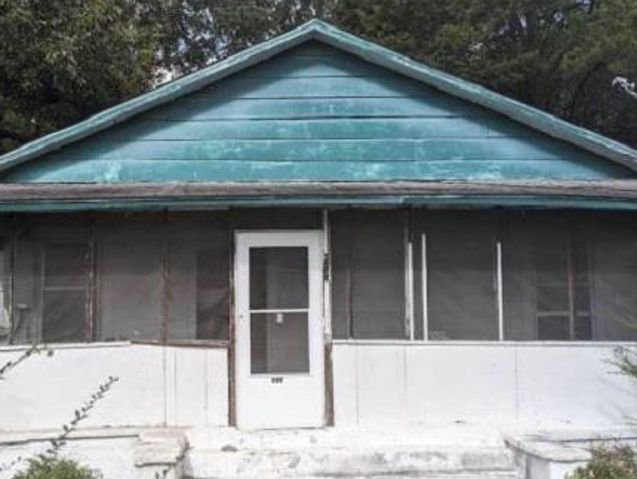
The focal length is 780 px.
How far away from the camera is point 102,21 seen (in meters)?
13.0

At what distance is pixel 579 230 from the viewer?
8.94 meters

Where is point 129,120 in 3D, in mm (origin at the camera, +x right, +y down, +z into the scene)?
(-2209, -1386, 8916)

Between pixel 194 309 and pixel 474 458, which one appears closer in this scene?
pixel 474 458

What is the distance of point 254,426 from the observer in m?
7.99

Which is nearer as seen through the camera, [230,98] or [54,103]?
[230,98]

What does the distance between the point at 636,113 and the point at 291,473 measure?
1680 cm

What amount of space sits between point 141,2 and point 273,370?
40.7 feet

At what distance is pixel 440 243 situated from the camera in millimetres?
8632

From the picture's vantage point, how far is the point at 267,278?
831 centimetres

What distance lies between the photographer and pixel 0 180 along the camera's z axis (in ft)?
28.1

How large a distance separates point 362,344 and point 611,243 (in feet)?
10.6

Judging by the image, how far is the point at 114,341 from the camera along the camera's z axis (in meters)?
8.02

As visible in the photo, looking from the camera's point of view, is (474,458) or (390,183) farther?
(390,183)

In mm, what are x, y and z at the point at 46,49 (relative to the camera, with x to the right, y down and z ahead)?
(-4315, -3012, 11990)

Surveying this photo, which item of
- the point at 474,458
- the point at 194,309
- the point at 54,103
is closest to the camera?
the point at 474,458

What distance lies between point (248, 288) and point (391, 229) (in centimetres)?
171

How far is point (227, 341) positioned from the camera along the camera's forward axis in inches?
320

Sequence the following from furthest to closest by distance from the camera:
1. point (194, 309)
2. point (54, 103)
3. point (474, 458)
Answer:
point (54, 103), point (194, 309), point (474, 458)

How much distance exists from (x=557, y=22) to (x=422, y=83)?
13327 millimetres

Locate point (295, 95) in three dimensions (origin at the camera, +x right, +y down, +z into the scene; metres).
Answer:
(-0.28, -1.72, 9.25)

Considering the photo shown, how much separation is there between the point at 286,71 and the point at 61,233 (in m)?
3.27

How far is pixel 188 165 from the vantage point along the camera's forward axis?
8838mm
